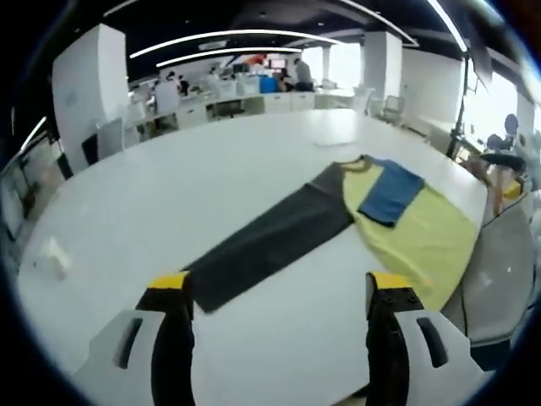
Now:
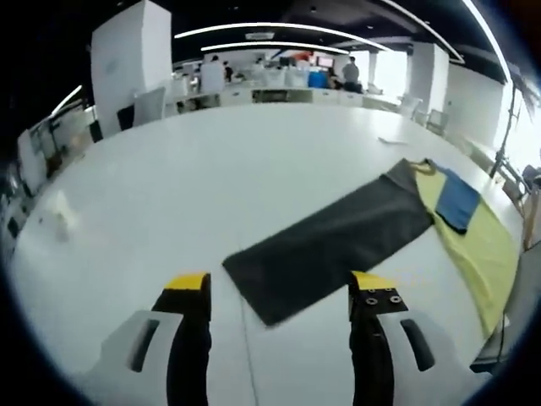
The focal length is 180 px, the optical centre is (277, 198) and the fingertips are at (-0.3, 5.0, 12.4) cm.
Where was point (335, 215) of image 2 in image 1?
[260, 226]
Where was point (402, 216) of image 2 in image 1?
[319, 221]
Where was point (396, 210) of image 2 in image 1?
[313, 216]
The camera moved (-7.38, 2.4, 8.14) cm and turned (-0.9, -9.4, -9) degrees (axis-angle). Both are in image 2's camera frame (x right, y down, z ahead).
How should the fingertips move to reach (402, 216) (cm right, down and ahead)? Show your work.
Match in image 1: (319, 221)
Lens distortion: too large to triangulate
Depth ≈ 23.0 cm
Right of the camera ≈ 19.6 cm
Down from the camera ≈ 2.9 cm
From the fingertips = (right, down, depth) − fingertips = (19.6, 2.9, 23.0) − (-0.3, 5.0, 12.4) = (19.9, -2.1, 10.6) cm
Between the fingers? no
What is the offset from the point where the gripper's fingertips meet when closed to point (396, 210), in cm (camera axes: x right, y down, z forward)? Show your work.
Match in image 1: (313, 216)
Lens distortion: too large to triangulate
Depth ≈ 24.1 cm
Right of the camera ≈ 19.1 cm
Down from the camera ≈ 1.9 cm
From the fingertips = (right, down, depth) − fingertips = (19.1, 1.9, 24.1) − (-0.3, 5.0, 12.4) = (19.4, -3.1, 11.7) cm
Between the fingers? no
